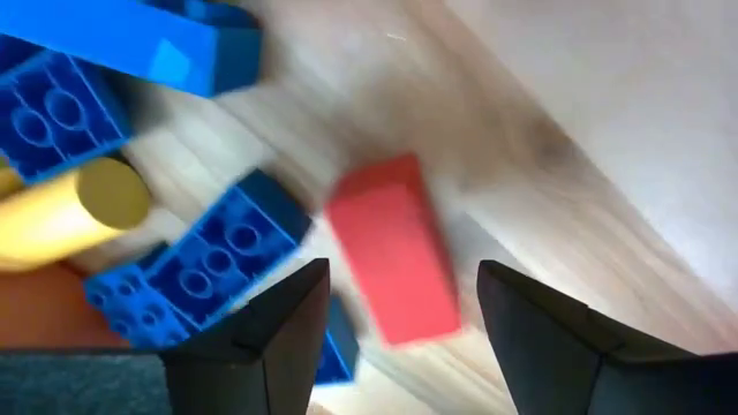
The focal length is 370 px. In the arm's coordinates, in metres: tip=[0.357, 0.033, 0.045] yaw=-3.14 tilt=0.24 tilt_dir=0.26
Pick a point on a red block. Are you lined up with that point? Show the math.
Red block: pixel (396, 249)
Going straight down, the gripper lands at: (411, 258)
Error right in the picture ≈ -0.005 m
Error up in the picture ≈ 0.002 m
Picture right, in the arm's axes = (cos(yaw), sin(yaw)) = (cos(-3.14), sin(-3.14)) = (-1.000, -0.002)
Picture up, in the arm's axes = (-sin(yaw), cos(yaw)) = (0.002, -1.000)
Move = error right · picture right + error up · picture up = -0.005 · (-1.000, -0.002) + 0.002 · (0.002, -1.000) = (0.005, -0.002) m
Target = tip + move = (0.357, 0.033) + (0.005, -0.002) = (0.362, 0.031) m
Length of the move = √(0.005² + (-0.002)²) = 0.005 m
Lined up (within 0.02 m)? 0.005 < 0.02, so yes
